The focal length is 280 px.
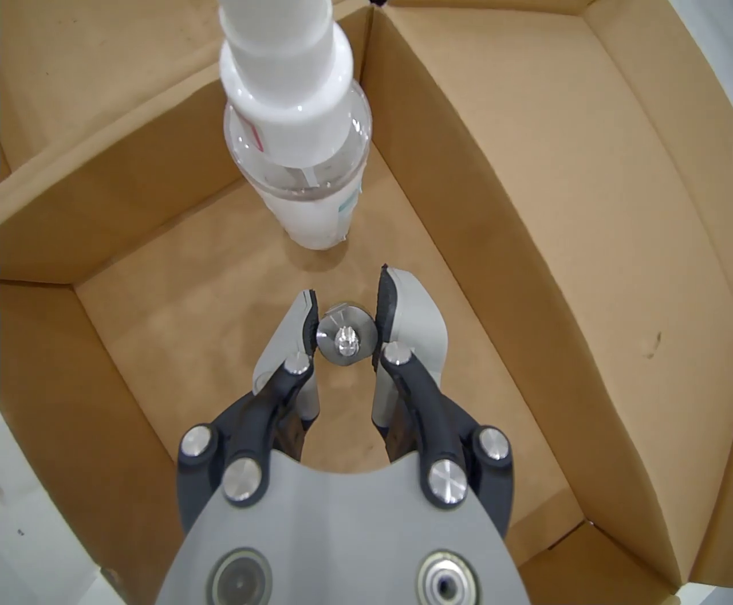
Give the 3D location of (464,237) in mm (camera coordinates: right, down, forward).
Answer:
(57, -29, 144)

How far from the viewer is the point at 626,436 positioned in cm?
10.9

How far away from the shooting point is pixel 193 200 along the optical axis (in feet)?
0.520

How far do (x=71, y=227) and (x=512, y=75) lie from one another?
0.739 feet

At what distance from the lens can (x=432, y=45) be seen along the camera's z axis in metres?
0.109

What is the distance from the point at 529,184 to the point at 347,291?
10.8 centimetres

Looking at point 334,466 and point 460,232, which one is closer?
point 460,232

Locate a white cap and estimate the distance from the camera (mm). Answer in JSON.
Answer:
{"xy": [298, 143], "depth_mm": 62}

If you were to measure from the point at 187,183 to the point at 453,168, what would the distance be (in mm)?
137

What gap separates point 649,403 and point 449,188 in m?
0.139

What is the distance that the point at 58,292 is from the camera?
0.485 feet

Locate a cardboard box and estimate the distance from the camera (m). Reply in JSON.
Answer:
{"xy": [516, 201], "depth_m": 0.107}

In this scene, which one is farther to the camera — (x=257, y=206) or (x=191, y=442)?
(x=257, y=206)

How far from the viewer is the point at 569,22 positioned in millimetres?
170

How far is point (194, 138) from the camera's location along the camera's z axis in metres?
0.121

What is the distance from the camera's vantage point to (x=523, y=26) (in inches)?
5.59

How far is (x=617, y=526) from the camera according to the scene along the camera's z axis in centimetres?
14.6

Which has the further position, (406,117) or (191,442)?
(406,117)

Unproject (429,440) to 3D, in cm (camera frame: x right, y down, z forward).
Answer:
(1.7, 3.6, 6.5)
